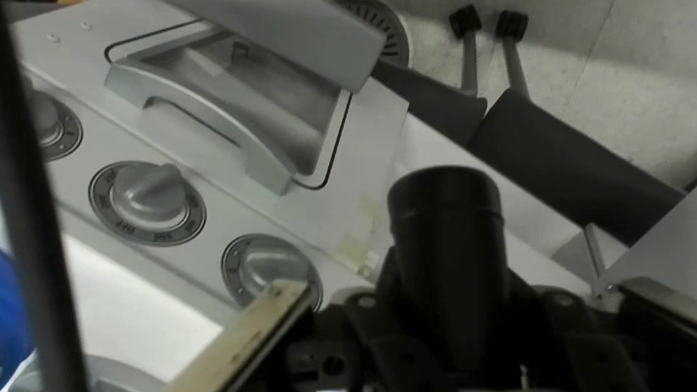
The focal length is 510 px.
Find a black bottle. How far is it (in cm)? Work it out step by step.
Position in the image: (446, 233)
Endpoints: (401, 284), (508, 272)
Size in the image = sqrt((508 - 401)^2 + (284 - 272)^2) = 108 px
Actual size: about 2.8 cm
Depth = focal length * actual size / size in the image = 510 * 2.8 / 108 = 13.2 cm
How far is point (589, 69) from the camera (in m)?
1.009
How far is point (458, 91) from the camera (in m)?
0.609
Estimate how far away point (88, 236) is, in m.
0.221
